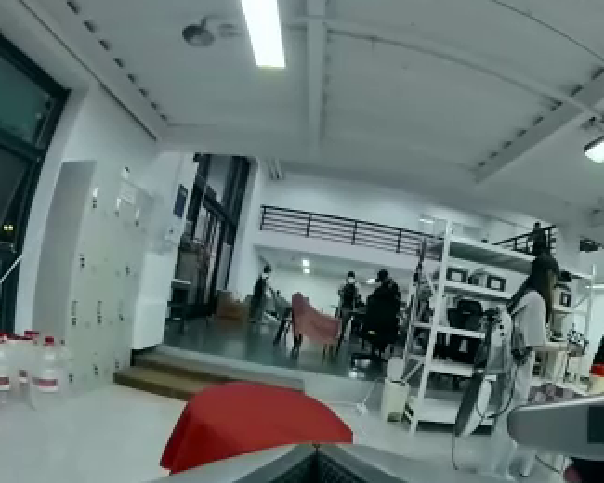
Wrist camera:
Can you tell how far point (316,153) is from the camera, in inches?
Looks like 123 inches.
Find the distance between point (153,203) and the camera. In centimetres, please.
Approximately 266 centimetres.
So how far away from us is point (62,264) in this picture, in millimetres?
Close to 1704 millimetres.
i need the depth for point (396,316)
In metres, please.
It's roughly 3.65 metres from the lens.
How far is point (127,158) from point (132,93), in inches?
Around 26 inches.
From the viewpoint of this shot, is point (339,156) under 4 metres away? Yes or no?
Yes.
